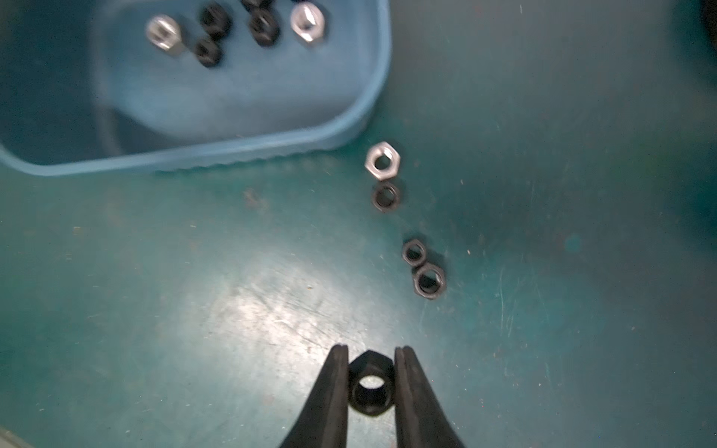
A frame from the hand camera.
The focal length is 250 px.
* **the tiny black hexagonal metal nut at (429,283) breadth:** 1.0 inches
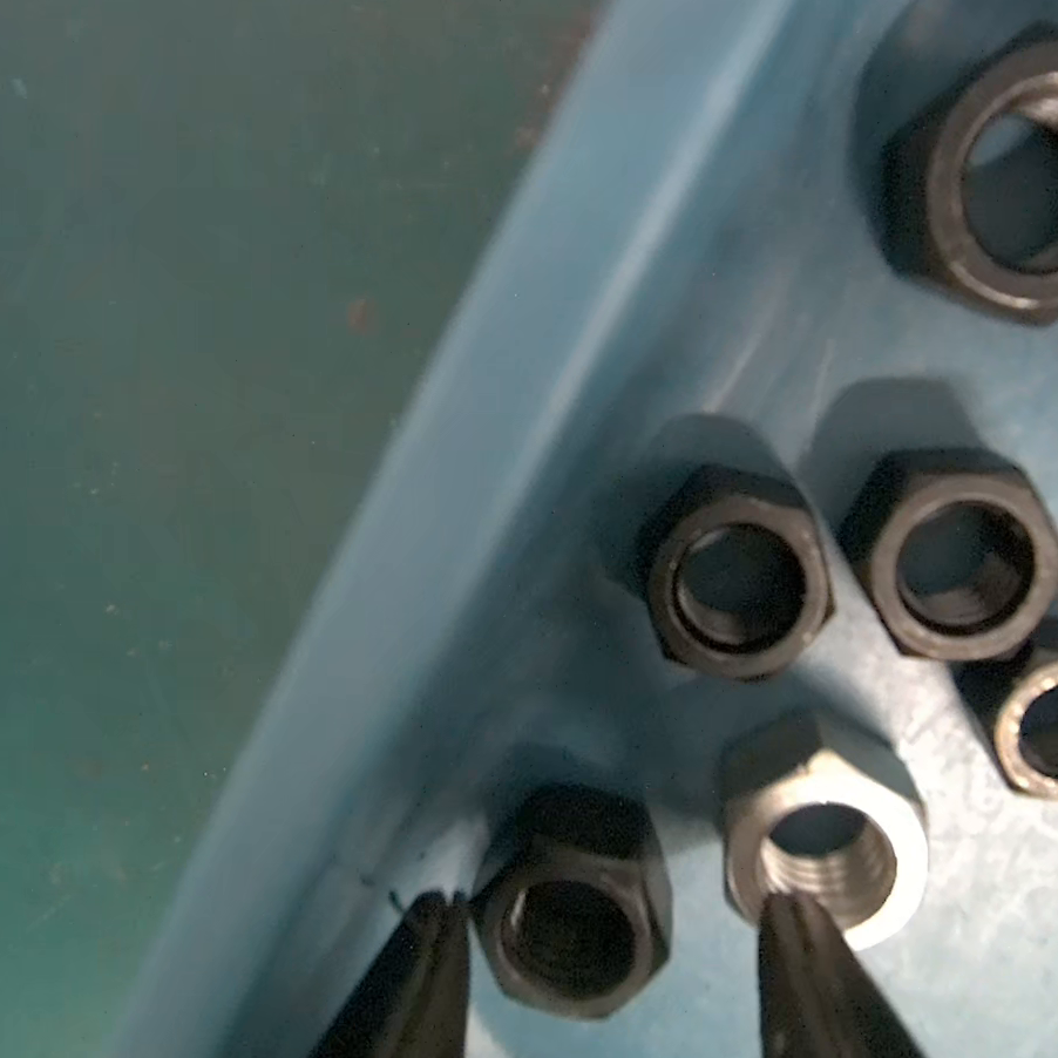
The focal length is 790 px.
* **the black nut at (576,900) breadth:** 0.9 inches
